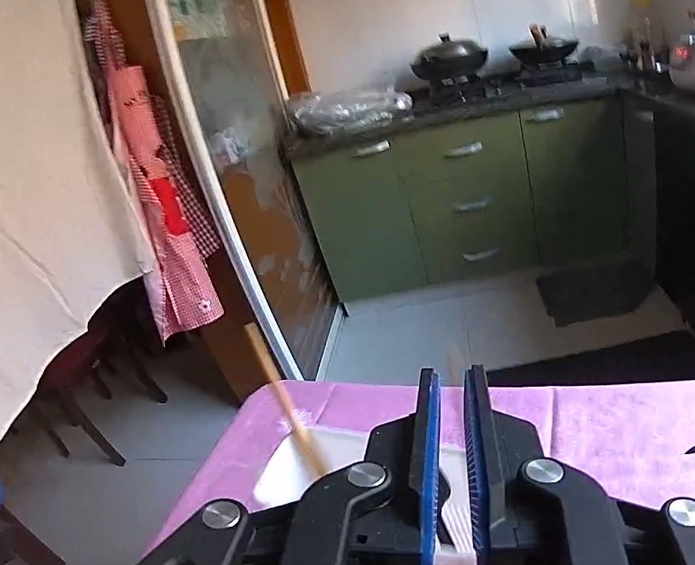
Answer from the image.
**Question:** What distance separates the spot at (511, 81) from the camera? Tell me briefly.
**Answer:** Relative to the camera, the spot at (511, 81) sits at a depth of 1.7 m.

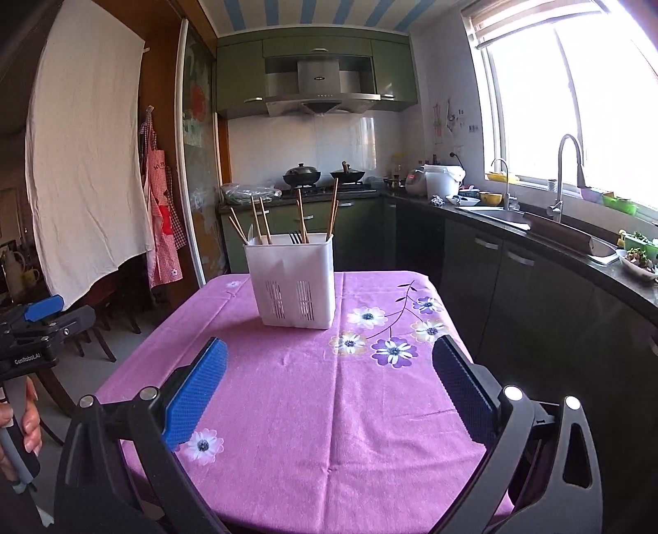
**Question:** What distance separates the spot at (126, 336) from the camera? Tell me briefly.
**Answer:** Relative to the camera, the spot at (126, 336) sits at a depth of 1.6 m.

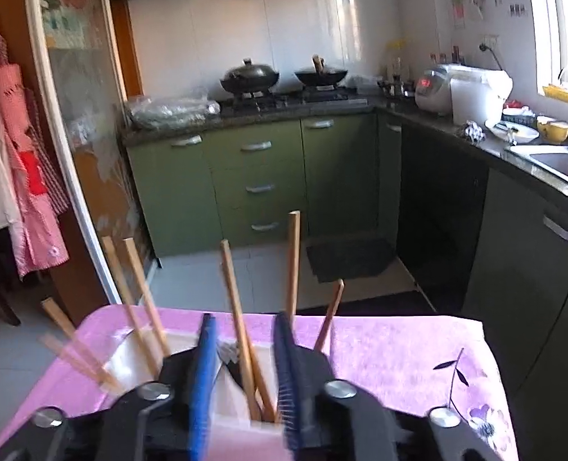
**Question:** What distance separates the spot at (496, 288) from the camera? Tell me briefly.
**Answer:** Relative to the camera, the spot at (496, 288) sits at a depth of 0.9 m.

